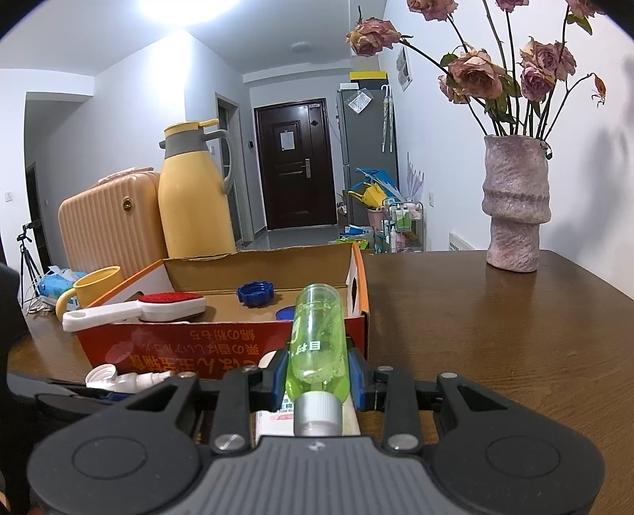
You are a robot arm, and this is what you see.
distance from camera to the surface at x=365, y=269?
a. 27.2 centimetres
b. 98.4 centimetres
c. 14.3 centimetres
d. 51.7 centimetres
d

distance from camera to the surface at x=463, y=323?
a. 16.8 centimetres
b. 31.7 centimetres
b

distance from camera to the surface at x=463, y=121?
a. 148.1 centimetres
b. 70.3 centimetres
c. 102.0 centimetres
c

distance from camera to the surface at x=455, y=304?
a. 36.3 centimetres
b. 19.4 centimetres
a

